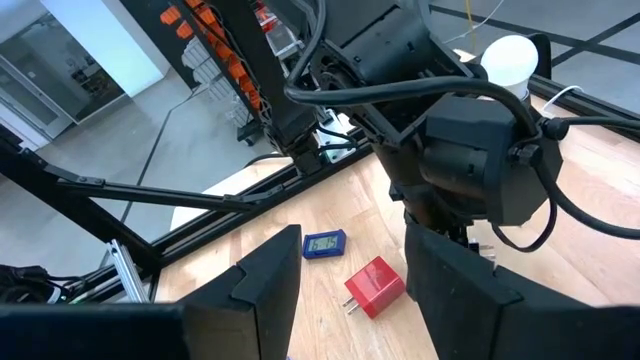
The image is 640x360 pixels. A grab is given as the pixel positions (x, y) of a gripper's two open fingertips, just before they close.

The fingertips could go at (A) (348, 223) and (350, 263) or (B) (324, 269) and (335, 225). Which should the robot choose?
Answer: B

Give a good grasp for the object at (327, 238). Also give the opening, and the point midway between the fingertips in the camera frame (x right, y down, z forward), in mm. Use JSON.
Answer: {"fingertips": [[327, 268], [330, 227]], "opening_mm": 71, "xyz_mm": [11, 96, 473]}

